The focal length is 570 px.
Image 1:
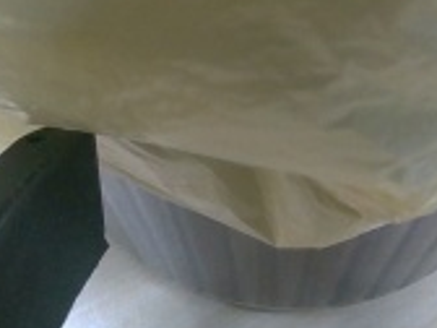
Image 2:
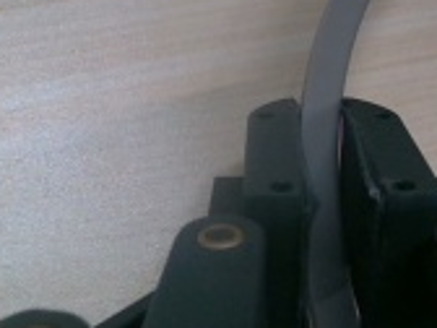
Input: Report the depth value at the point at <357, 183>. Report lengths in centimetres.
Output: 8.2cm
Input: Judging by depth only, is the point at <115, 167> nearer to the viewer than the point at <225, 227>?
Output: no
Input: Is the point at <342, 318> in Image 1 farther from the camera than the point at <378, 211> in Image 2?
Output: yes
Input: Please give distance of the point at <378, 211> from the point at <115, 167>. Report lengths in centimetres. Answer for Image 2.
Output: 5.5cm
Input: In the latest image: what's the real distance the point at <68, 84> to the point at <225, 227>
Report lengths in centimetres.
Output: 5.4cm
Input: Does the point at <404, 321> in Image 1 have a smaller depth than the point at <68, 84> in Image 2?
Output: no
